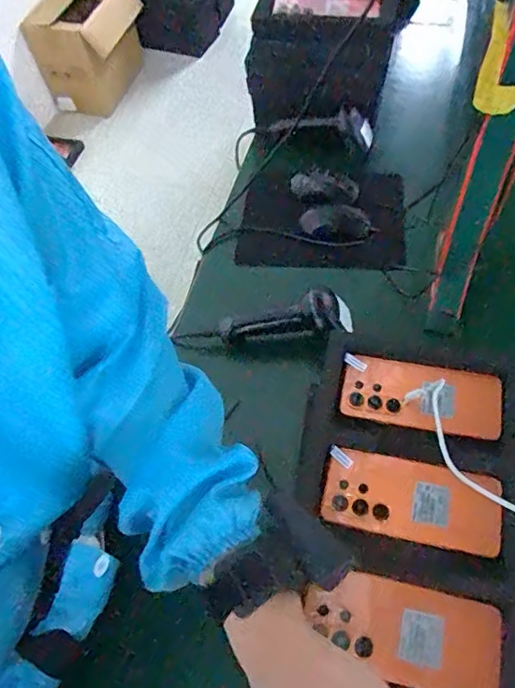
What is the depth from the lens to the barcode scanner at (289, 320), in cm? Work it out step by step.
Edges: (219, 324), (351, 312)
Actual size parallel to the image plane ≈ 17.4 cm
Size in pixels = √((351 - 219)² + (324 - 312)²) = 133 px
Focal length ≈ 530 px
Depth = focal length · actual size / size in pixels = 530 · 17.4 / 133 = 69.3 cm
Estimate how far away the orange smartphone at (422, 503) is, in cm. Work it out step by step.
Edges: (324, 484), (502, 520)
Actual size parallel to the image plane ≈ 17.9 cm
Size in pixels = √((502 - 324)² + (520 - 484)²) = 182 px
Depth = focal length · actual size / size in pixels = 530 · 17.9 / 182 = 52.1 cm
